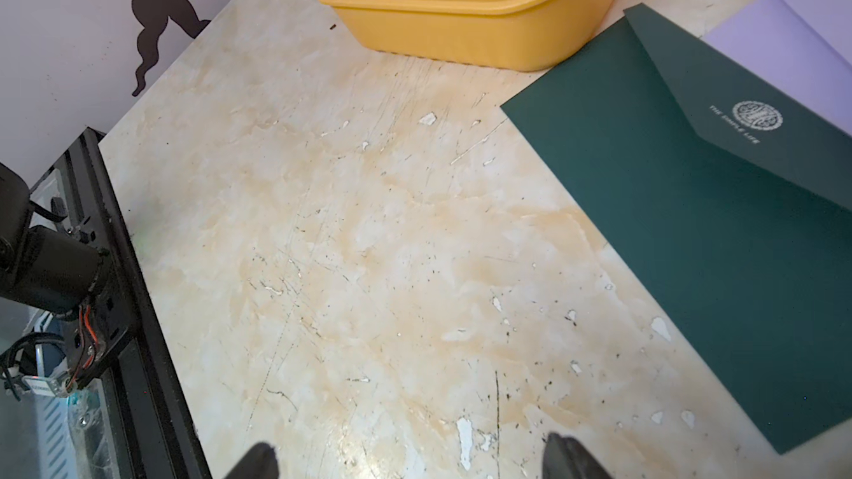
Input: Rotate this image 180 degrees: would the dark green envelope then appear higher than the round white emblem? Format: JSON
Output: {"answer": "yes"}
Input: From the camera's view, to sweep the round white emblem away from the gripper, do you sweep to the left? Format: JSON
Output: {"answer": "no"}
